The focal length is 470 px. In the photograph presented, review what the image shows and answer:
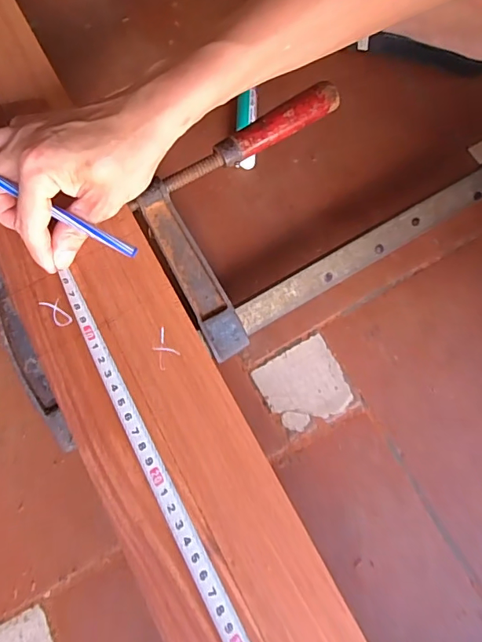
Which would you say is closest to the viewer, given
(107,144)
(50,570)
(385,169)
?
(107,144)

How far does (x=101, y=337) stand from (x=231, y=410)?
10.0 cm

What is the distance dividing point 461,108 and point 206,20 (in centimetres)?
28.5

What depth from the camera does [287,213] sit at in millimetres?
464

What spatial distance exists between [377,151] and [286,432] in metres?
0.29

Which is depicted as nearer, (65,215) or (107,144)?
(107,144)

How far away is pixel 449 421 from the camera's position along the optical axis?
1.530ft

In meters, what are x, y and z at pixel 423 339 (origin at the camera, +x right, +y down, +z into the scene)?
(0.153, 0.006, 0.474)

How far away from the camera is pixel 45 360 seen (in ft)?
1.03

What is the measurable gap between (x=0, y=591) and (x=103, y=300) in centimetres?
24.9

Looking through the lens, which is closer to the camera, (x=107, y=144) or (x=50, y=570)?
(x=107, y=144)

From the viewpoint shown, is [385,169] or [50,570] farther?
[385,169]

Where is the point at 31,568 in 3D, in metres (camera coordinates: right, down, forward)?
(-0.173, 0.188, 0.392)

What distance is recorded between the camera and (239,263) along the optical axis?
44.1 centimetres

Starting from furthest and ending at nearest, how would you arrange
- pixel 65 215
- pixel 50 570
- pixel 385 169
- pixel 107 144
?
pixel 385 169 > pixel 50 570 > pixel 65 215 > pixel 107 144

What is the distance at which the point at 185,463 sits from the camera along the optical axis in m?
0.33

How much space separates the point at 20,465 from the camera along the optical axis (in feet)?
1.29

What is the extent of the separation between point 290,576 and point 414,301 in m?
0.26

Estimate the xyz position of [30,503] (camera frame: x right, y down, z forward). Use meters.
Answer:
(-0.178, 0.142, 0.394)

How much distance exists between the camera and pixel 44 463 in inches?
15.74

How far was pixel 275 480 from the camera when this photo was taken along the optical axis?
0.34 metres

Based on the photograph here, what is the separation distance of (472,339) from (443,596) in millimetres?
204

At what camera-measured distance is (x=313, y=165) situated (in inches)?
18.51
